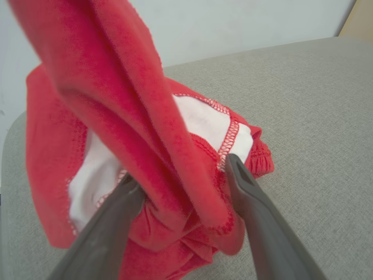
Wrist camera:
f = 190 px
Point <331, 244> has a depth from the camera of 4.8 in.
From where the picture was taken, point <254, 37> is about 21.1 in away.
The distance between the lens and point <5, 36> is 12.4 in.
